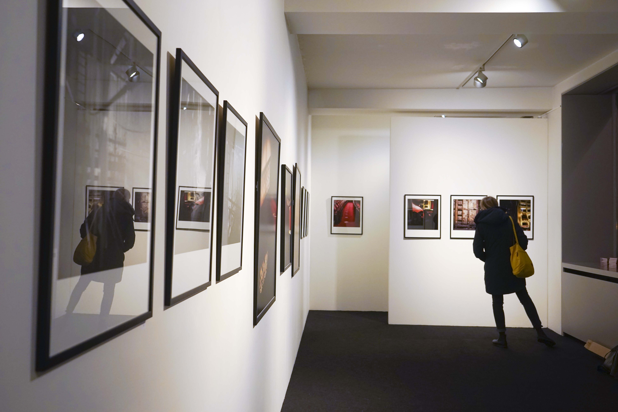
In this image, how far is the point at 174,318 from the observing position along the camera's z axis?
118 cm

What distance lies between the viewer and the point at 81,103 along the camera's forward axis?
27.8 inches

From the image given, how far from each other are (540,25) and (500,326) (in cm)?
368

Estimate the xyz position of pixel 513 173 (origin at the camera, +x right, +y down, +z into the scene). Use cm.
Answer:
(324, -52, 710)

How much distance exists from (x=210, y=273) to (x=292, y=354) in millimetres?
3568

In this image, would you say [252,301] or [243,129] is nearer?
[243,129]

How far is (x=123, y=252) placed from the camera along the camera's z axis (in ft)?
2.82

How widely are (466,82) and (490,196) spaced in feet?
5.89

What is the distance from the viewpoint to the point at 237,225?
1.90 meters

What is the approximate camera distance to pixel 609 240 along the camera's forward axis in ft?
20.9

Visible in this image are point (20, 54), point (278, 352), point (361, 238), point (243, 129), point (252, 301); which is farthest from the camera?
point (361, 238)

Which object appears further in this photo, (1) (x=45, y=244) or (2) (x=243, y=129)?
(2) (x=243, y=129)

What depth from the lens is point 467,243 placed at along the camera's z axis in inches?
277

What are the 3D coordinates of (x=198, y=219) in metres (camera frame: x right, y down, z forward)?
(-0.33, 0.04, 1.32)

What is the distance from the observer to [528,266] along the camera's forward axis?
564 cm

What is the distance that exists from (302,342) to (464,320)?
2.71 m

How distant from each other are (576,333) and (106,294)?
269 inches

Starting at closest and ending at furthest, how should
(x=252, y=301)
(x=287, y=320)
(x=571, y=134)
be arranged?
(x=252, y=301) < (x=287, y=320) < (x=571, y=134)

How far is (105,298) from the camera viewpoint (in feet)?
2.59

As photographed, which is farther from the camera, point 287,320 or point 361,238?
point 361,238

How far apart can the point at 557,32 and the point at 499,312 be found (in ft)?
11.3

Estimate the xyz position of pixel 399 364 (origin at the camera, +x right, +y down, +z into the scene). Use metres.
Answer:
(1.01, 1.77, 5.02)

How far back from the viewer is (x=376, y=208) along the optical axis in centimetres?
840
